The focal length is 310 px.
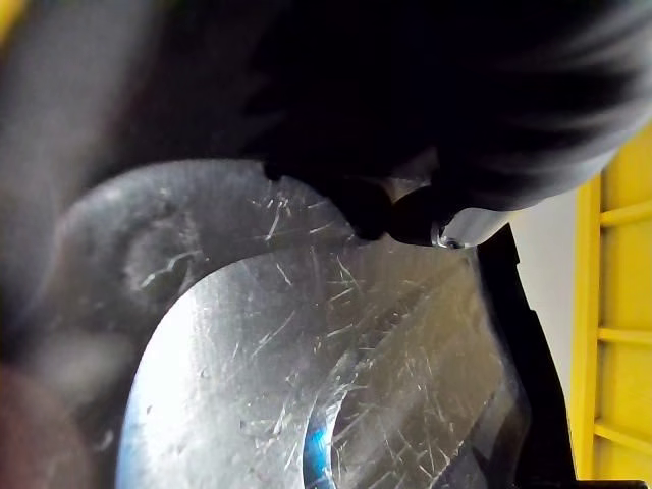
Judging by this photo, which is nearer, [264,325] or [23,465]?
[23,465]

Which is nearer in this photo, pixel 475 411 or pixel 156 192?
pixel 156 192

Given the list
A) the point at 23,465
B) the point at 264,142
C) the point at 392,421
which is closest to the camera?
the point at 23,465

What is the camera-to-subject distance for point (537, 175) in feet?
0.191

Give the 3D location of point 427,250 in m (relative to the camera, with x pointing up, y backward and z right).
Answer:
(0.002, -0.118, 0.036)

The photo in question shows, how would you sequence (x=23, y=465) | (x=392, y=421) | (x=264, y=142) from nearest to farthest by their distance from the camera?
(x=23, y=465) < (x=264, y=142) < (x=392, y=421)

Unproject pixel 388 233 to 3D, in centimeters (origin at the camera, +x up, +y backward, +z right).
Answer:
(0.7, -10.4, 1.9)

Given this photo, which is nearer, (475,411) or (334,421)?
(334,421)

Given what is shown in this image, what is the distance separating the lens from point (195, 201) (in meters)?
0.071

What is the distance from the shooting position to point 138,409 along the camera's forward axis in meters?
0.063

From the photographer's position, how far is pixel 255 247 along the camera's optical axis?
0.080 m

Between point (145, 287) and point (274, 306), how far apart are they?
3.0 centimetres

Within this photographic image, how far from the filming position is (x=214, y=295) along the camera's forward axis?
0.243 ft

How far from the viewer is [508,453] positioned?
108 millimetres

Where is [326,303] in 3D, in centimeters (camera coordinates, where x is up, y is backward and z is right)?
(-1.4, -9.3, -0.2)

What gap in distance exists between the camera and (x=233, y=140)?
0.072 metres

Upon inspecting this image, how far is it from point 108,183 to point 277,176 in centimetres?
3.7

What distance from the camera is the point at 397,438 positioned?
103 mm

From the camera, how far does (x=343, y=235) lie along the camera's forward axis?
9.6 centimetres

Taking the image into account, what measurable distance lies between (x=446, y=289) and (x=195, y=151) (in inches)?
4.10

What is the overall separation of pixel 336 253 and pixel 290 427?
0.164 ft

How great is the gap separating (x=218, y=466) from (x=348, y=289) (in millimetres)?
56

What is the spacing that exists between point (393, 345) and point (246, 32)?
0.322 ft
